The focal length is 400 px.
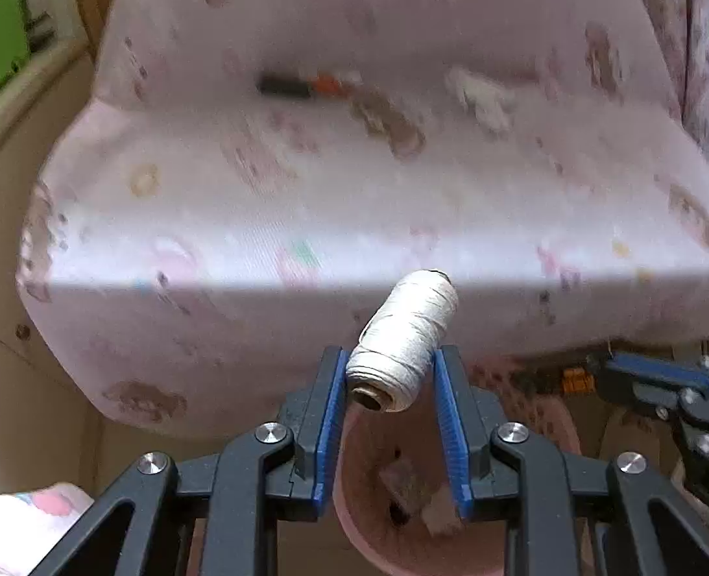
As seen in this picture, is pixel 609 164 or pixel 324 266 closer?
pixel 324 266

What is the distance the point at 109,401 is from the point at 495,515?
1.166 feet

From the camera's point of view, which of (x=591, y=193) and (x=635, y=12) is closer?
(x=591, y=193)

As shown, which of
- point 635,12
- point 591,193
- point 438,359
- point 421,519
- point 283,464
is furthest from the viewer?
point 421,519

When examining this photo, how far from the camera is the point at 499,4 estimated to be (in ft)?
0.827

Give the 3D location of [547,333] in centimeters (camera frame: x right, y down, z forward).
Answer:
(12.5, 3.1, 23.8)

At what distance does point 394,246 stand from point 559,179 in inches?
5.27

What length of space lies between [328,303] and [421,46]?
9.25 inches

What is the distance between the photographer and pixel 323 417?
0.301 ft

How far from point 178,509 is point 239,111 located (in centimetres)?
28.6

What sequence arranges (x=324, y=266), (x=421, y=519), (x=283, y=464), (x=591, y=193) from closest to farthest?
(x=283, y=464), (x=324, y=266), (x=591, y=193), (x=421, y=519)

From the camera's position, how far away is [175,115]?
27.7cm

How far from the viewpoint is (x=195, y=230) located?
215 mm

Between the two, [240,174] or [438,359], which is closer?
[438,359]

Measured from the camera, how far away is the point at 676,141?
0.279 meters

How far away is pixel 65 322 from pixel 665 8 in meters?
0.702

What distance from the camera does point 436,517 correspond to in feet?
1.569

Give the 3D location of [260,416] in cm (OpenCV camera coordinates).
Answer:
(-11.5, 15.6, 45.6)

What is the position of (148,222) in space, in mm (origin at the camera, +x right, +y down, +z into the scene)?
(-127, -37, 219)

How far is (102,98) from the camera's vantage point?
25.9cm

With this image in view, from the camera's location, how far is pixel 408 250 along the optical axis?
0.679 feet

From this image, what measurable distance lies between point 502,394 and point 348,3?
16.72 inches

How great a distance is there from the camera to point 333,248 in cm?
20.8
